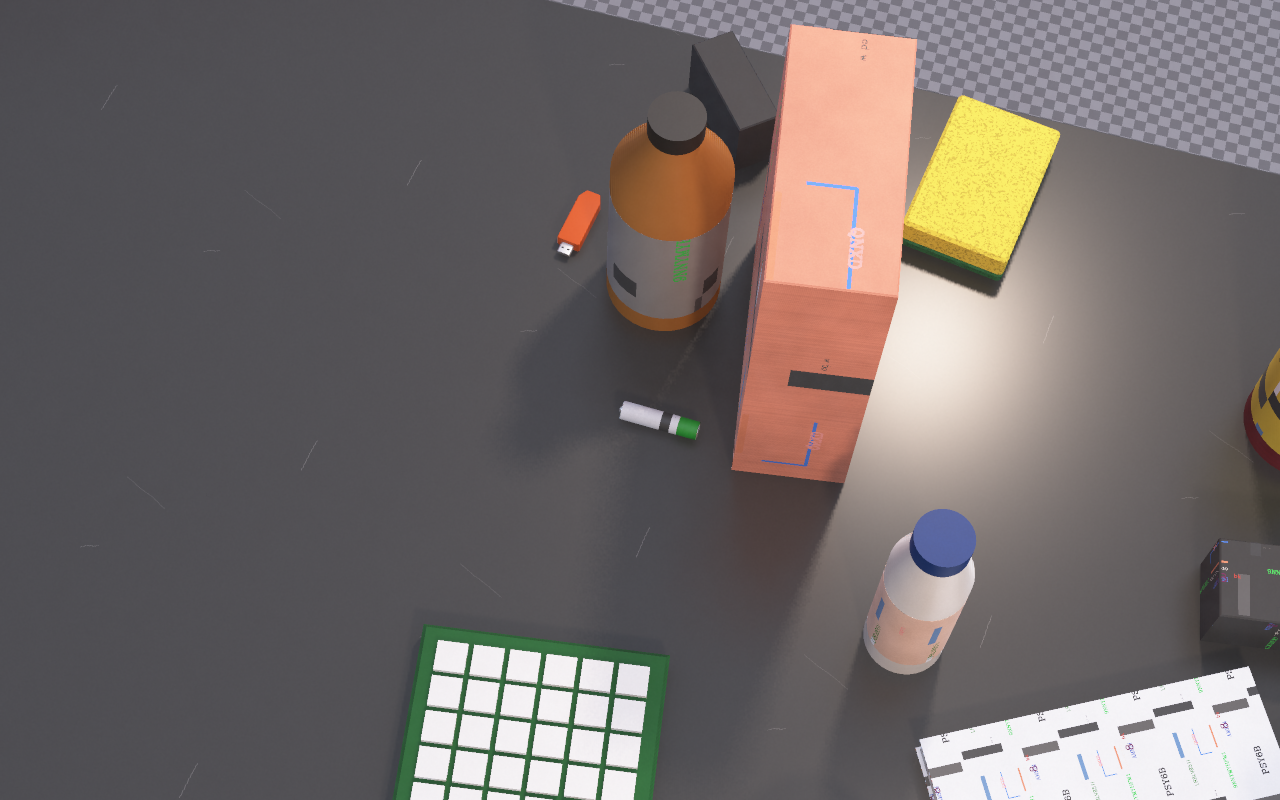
Tell me the distance from the viewpoint to the plug at pixel <578, 223>. Round it.
123 cm

please estimate depth for the sponge at pixel <979, 187>
Round it.
123 cm

How far apart, point to point, are the sponge at pixel <979, 187> and the plug at pixel <578, 223>? Round it.
23 cm

Is the bottle at pixel <668, 216> less than 50 cm out from the lens?
no

Please report the distance between the lens and the surface at <589, 214>. Round it.
123 cm

